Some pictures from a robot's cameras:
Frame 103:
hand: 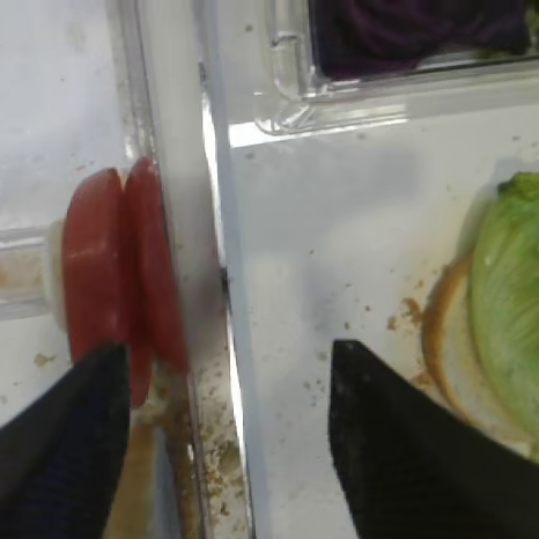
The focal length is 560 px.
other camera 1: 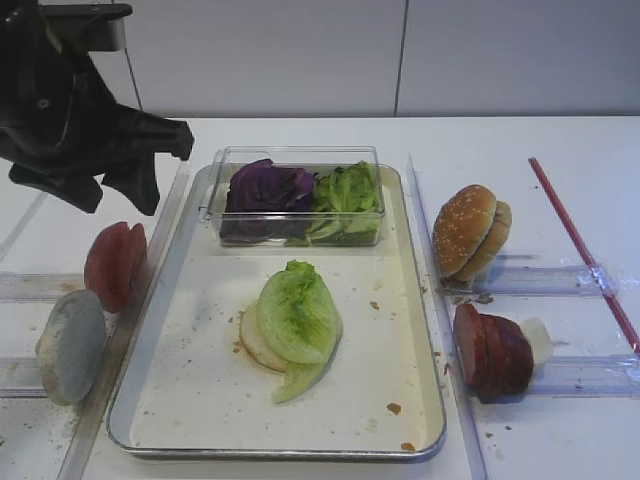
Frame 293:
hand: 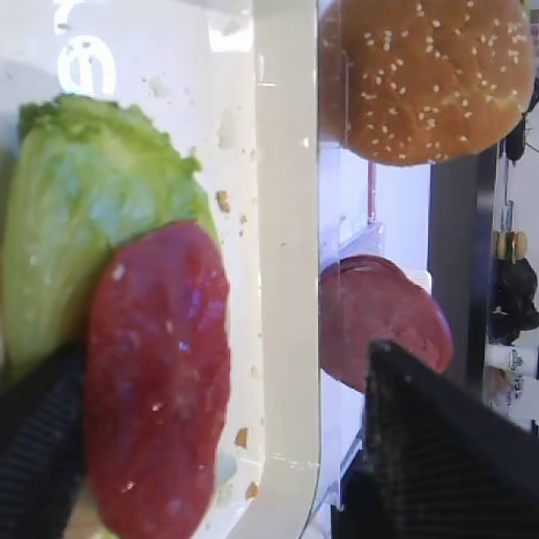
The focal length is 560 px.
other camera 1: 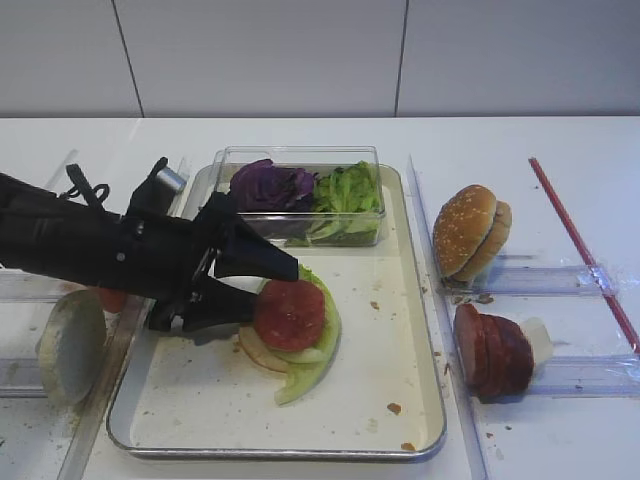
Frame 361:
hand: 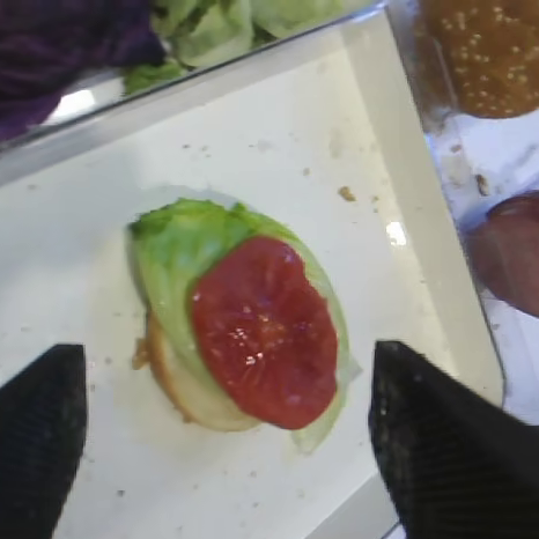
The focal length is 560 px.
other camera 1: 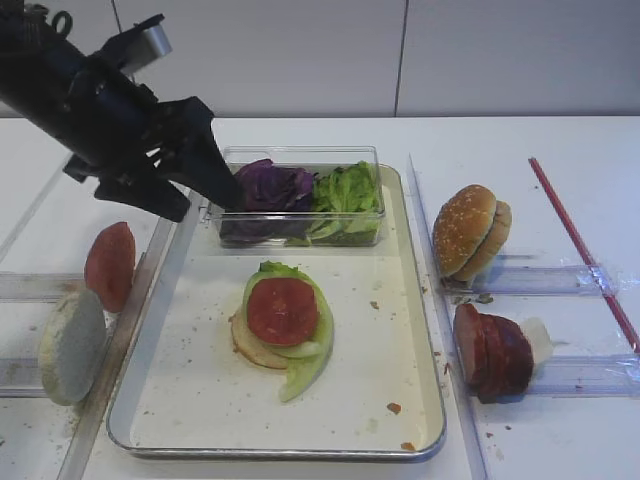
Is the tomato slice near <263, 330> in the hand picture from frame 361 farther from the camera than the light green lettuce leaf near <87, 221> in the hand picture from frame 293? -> Yes
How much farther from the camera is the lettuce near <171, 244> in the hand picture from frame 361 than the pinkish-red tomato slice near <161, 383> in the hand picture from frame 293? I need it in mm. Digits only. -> 98
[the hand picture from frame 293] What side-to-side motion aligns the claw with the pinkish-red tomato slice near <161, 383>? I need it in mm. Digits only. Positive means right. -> -15
